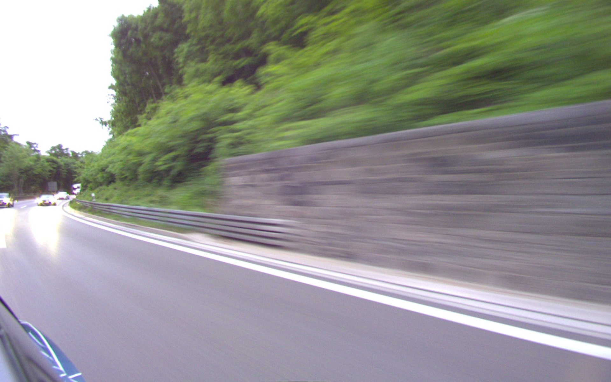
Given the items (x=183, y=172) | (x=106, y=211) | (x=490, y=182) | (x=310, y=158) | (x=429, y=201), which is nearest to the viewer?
(x=490, y=182)

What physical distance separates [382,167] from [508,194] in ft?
7.04

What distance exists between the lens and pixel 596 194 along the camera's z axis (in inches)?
162

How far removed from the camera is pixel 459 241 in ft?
17.1

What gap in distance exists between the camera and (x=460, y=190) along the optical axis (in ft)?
17.2

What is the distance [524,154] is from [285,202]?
16.7 ft

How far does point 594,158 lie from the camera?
13.7 ft

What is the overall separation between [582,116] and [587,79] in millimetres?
834

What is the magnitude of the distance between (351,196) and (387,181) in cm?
83

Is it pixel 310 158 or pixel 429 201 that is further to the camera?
pixel 310 158

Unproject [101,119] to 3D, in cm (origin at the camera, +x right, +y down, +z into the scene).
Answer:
(-4353, -1487, 6919)

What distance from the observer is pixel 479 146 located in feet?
16.7

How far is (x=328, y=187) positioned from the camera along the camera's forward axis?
7.11m

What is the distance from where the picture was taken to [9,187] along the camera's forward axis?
259 feet

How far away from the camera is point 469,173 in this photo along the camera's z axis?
5187 millimetres

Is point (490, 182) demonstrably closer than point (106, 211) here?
Yes

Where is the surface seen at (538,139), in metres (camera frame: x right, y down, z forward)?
(3.42, -0.71, 4.56)

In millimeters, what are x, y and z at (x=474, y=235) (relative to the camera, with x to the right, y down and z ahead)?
(2753, 706, 5042)

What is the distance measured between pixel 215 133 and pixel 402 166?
13.0m

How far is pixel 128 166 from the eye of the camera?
27.0m

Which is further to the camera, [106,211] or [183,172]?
[106,211]

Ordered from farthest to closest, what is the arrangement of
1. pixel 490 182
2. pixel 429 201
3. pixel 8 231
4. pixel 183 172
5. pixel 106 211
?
pixel 106 211 → pixel 183 172 → pixel 8 231 → pixel 429 201 → pixel 490 182

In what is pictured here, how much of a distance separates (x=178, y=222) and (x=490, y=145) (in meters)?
11.0
